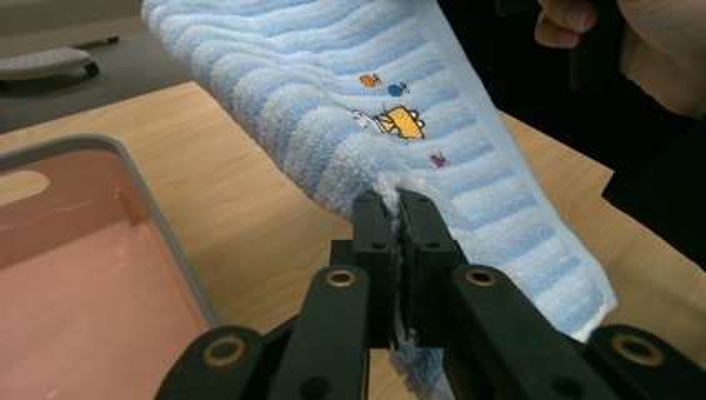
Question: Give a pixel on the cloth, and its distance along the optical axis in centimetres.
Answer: (332, 122), 12.9cm

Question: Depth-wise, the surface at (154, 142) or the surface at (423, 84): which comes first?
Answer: the surface at (423, 84)

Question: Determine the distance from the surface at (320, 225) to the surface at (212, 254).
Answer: 9.6cm

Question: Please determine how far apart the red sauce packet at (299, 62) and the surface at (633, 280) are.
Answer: The camera can't see the red sauce packet from here.

